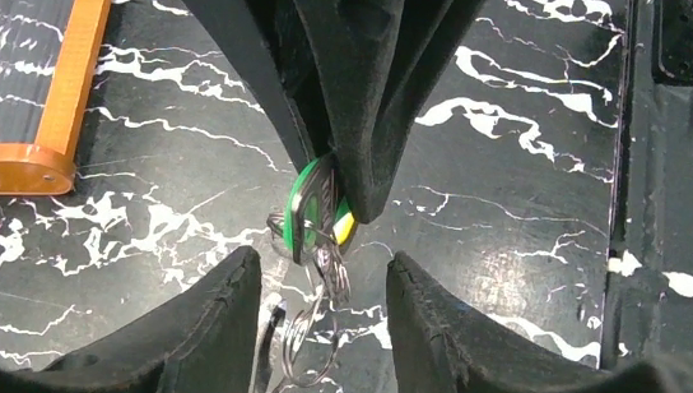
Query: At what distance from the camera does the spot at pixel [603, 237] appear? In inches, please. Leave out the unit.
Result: 12.0
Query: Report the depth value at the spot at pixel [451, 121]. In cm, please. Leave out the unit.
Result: 33.4
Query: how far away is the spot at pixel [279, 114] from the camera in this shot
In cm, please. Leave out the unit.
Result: 11.7
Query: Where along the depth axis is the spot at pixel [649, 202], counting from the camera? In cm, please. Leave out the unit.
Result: 31.7
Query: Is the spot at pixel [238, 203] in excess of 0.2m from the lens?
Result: Yes.
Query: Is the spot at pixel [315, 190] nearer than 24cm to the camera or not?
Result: Yes.
